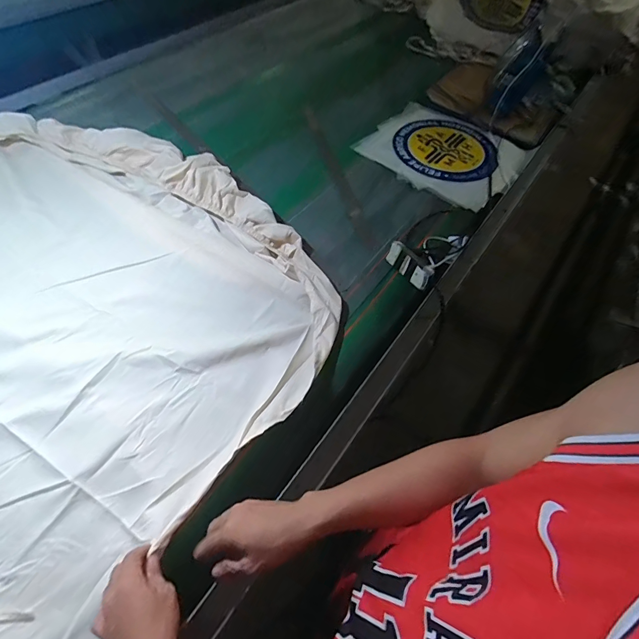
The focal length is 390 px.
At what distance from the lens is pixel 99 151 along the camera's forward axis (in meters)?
0.97

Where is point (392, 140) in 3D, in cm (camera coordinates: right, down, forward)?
(20.3, -49.7, 110.0)

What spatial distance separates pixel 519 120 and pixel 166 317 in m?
1.22

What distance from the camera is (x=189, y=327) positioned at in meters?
0.72

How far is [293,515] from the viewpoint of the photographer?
466 millimetres

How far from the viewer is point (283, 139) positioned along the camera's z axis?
4.241 ft

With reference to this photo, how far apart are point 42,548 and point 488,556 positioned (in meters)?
0.56

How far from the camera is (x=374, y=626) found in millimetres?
369

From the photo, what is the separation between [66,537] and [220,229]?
1.981ft

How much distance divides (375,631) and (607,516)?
0.25m

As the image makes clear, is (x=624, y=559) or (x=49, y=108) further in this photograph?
(x=49, y=108)

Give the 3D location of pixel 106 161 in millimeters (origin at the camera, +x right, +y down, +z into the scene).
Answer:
(-522, -387, 966)

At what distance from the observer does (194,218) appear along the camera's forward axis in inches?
34.44

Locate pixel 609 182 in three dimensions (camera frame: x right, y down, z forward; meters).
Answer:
(1.633, -0.771, 2.224)

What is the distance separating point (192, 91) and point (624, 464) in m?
1.54

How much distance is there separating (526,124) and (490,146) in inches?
8.40

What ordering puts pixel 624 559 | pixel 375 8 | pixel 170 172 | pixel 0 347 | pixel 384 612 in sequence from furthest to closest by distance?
pixel 375 8 → pixel 170 172 → pixel 0 347 → pixel 384 612 → pixel 624 559

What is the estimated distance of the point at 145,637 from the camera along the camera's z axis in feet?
1.29

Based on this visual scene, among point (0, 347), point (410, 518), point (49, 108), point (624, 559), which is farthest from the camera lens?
point (49, 108)

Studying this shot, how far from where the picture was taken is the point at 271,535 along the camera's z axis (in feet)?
1.49

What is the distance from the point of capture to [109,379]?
66.4 centimetres

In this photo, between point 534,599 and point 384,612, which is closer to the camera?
point 534,599

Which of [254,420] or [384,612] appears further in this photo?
[254,420]
